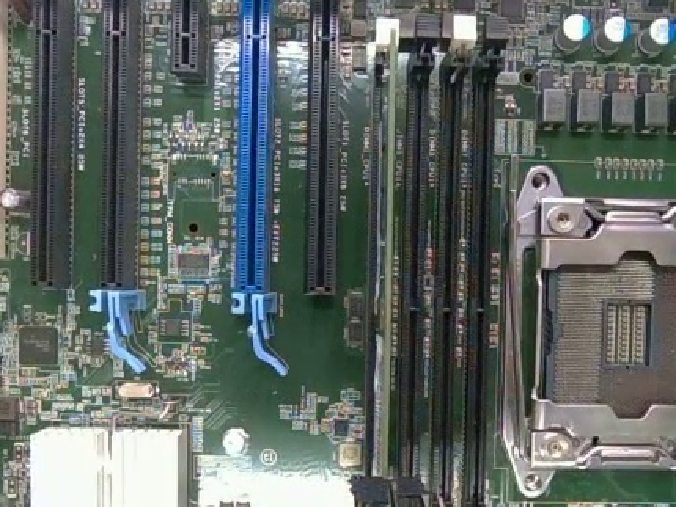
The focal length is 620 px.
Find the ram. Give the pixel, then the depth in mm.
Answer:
(389, 258), 185 mm

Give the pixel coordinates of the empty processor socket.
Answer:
(631, 331)

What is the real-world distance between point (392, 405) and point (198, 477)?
0.212 ft

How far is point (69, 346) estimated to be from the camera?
0.635 ft

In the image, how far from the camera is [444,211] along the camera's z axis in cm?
19.2

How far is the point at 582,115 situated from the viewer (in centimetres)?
19.0

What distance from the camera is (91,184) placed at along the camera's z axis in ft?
0.644

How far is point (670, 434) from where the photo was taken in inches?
7.19

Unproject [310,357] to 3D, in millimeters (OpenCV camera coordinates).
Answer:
(-8, 32, 192)

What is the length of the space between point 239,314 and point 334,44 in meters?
0.087

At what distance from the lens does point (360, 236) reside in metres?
0.194

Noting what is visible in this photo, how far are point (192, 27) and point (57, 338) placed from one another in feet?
0.339

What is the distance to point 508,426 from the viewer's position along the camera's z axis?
0.616 feet

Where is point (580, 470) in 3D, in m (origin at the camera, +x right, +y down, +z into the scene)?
(0.077, 0.068, 0.187)

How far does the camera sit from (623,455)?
0.601 ft

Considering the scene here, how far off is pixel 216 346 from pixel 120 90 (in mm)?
83
